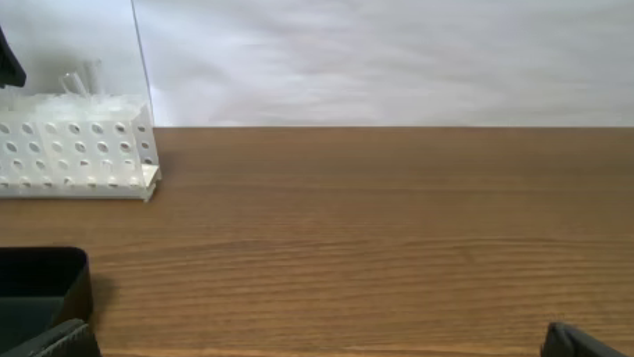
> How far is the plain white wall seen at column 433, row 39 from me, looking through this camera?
58.1 centimeters.
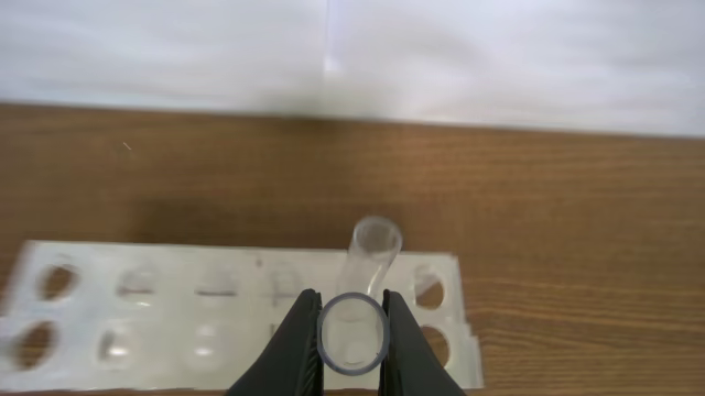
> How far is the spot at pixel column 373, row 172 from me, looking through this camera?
28.7 centimeters.
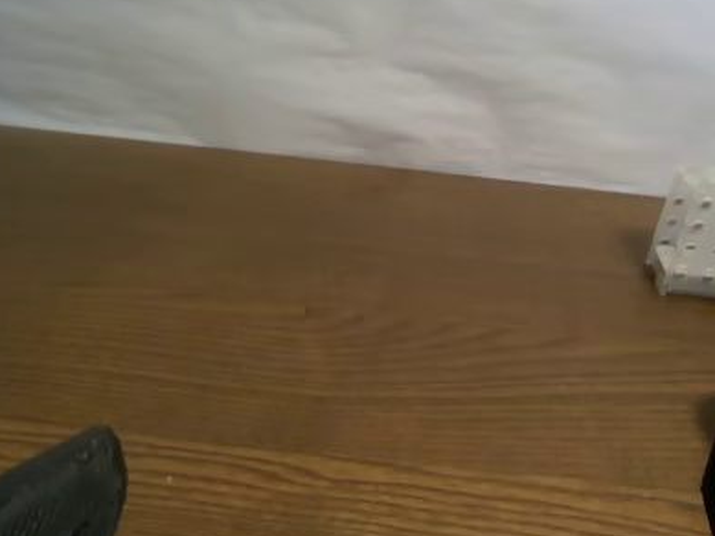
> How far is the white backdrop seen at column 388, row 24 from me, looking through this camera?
55.7 centimeters.
